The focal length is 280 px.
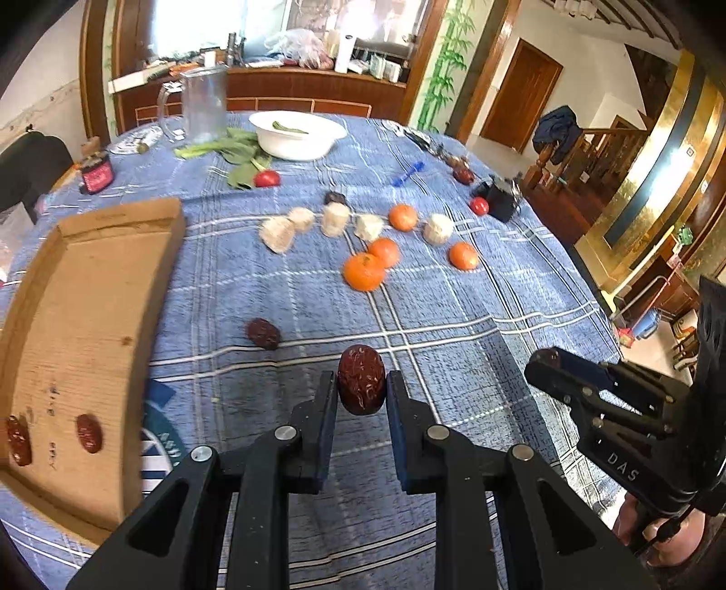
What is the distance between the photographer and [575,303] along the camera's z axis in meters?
0.313

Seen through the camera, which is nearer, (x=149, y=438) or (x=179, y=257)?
(x=149, y=438)

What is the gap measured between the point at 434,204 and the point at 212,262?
0.294m

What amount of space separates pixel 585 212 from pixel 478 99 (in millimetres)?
2225

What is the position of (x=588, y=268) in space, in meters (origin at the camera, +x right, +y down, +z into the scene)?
(1.720, -0.278, 1.584)

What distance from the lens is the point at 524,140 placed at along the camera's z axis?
3.682 metres

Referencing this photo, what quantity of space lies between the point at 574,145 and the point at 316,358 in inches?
127.15

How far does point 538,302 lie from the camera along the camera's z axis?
0.994 feet

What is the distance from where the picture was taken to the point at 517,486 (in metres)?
0.051

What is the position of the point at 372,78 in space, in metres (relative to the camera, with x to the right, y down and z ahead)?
(0.036, -0.769, 0.712)

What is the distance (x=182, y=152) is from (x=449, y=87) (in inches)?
40.89

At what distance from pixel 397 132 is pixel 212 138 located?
0.390 m

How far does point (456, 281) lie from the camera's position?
281 mm

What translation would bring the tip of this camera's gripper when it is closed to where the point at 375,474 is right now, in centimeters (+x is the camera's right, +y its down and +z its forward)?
(1.0, 7.8, 3.1)

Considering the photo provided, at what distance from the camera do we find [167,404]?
154 mm

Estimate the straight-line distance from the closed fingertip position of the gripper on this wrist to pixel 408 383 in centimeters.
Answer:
8.9

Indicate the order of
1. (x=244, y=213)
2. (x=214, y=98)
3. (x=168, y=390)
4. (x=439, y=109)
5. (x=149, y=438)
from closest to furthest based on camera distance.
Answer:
(x=149, y=438)
(x=168, y=390)
(x=244, y=213)
(x=214, y=98)
(x=439, y=109)

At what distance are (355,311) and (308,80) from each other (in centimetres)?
89.2

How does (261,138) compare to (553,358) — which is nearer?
(553,358)

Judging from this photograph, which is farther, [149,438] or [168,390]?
[168,390]

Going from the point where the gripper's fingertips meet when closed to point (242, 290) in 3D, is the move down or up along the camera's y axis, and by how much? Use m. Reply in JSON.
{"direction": "up", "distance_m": 0.048}

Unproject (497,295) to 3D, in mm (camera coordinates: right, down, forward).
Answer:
(154, -12, 290)

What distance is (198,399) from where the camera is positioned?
16.3 cm

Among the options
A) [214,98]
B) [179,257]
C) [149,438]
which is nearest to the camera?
[149,438]

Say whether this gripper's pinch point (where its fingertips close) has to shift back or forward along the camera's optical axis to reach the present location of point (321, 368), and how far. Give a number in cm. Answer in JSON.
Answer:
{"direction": "forward", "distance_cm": 7.0}

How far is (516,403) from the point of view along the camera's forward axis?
0.690 ft

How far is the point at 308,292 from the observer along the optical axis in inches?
9.38
